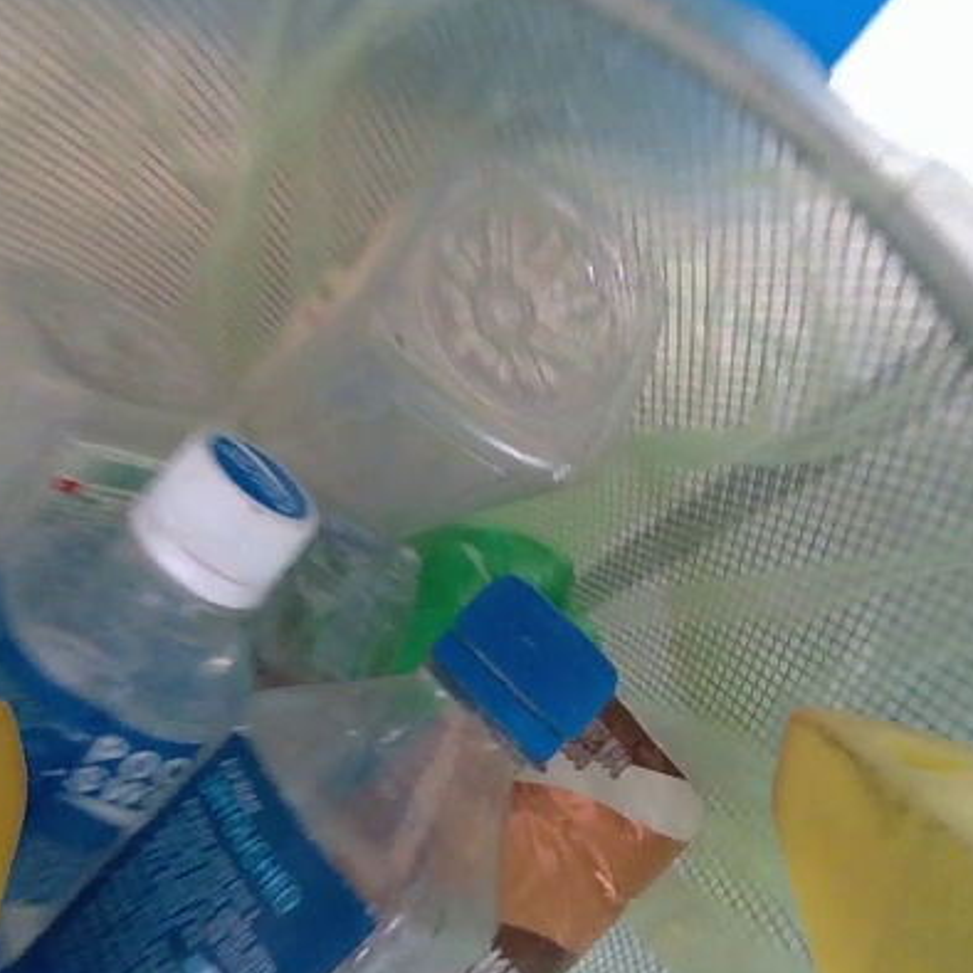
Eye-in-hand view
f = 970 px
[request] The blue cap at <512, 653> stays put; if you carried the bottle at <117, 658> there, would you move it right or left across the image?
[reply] right
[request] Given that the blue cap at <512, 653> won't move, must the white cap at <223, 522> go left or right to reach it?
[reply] right
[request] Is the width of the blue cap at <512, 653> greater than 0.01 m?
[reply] Yep
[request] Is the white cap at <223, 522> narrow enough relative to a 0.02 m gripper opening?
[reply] Nope
